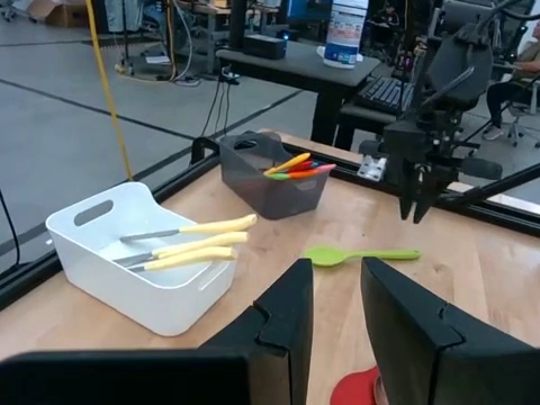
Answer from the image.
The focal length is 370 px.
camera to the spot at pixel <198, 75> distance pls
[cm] I'd say 491 cm.
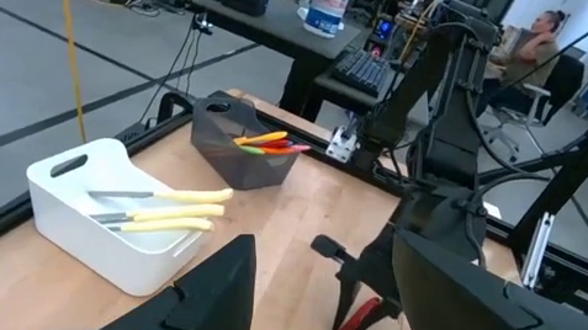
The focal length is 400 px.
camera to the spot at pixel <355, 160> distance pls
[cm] I'd say 88 cm.
